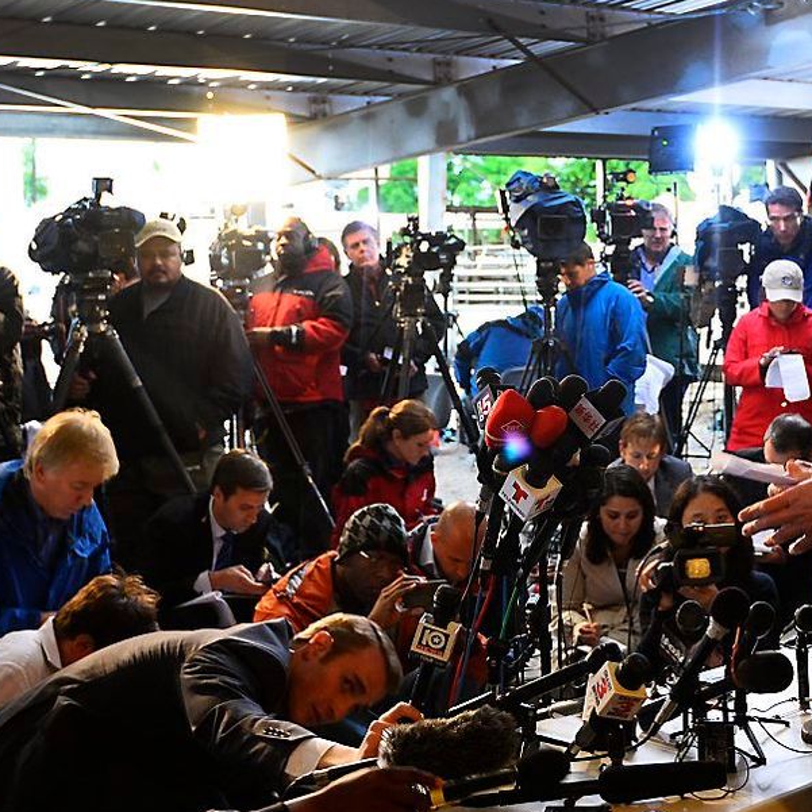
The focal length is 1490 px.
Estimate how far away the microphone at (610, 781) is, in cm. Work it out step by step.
Opposite edges: (461, 799), (728, 783)
True span across the view: about 39.3 cm
Apparent span = sqrt((728 - 461)^2 + (799 - 783)^2) = 267 px
Depth = focal length * true span / apparent span = 1490 * 39.3 / 267 = 219.3 cm
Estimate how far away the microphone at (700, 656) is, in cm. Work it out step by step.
Opposite edges: (731, 589), (656, 734)
True span across the view: about 26.6 cm
Apparent span = sqrt((731 - 656)^2 + (734 - 589)^2) = 163 px
Depth = focal length * true span / apparent span = 1490 * 26.6 / 163 = 243.2 cm
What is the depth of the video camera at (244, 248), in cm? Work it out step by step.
Opposite edges: (240, 204), (240, 282)
True span across the view: about 35.0 cm
Apparent span = 282 - 204 = 78 px
Depth = focal length * true span / apparent span = 1490 * 35.0 / 78 = 668.6 cm
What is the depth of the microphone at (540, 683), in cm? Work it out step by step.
Opposite edges: (450, 713), (615, 644)
True span across the view: about 29.1 cm
Apparent span = sqrt((615 - 450)^2 + (713 - 644)^2) = 179 px
Depth = focal length * true span / apparent span = 1490 * 29.1 / 179 = 242.2 cm
